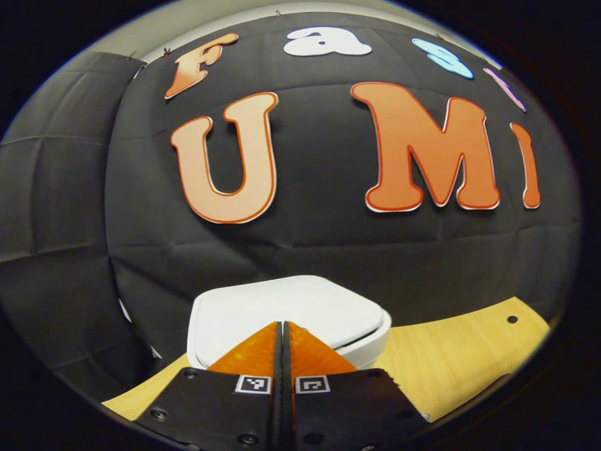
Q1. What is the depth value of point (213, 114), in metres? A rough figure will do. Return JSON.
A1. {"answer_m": 0.41}

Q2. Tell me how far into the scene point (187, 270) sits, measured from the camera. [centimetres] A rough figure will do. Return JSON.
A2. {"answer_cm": 50}

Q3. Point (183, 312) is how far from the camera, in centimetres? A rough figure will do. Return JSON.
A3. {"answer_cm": 55}

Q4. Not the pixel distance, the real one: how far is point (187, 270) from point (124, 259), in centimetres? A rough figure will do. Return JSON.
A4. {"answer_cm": 27}

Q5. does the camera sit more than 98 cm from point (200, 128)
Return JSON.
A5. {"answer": false}

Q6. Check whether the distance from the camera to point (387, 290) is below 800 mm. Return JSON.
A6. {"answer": true}

